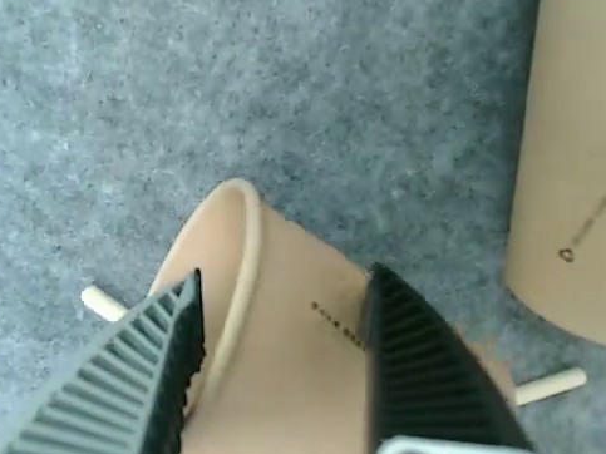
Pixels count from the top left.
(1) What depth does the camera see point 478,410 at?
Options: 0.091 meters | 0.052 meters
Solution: 0.091 meters
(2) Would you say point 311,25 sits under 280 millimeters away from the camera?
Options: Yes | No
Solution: Yes
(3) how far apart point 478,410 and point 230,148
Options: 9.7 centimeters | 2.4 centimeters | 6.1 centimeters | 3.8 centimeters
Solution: 9.7 centimeters
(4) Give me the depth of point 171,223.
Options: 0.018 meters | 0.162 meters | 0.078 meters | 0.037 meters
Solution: 0.162 meters
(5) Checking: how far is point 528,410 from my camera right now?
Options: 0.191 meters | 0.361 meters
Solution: 0.191 meters
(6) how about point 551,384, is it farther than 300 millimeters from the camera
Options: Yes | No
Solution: No
